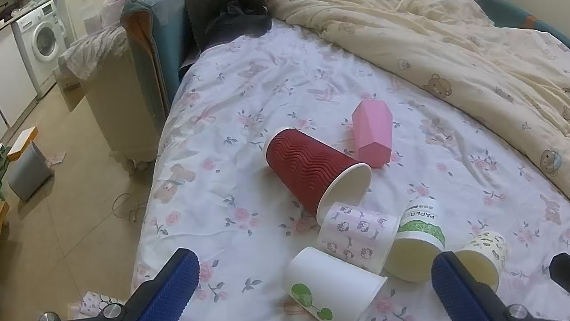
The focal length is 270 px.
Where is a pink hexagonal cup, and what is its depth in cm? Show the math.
Location: (373, 116)
Edge pixels: (353, 133), (391, 133)
Span in the image = 391 - 353 = 38 px
True span ≈ 5.6 cm
Depth = focal length · true span / span in the image = 270 · 5.6 / 38 = 39.8 cm
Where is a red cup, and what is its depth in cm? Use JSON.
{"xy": [321, 176], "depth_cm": 28.5}
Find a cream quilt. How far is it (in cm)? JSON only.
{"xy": [516, 80], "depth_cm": 55.1}
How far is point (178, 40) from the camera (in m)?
0.477
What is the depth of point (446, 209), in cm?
35.7
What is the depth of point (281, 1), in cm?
82.4
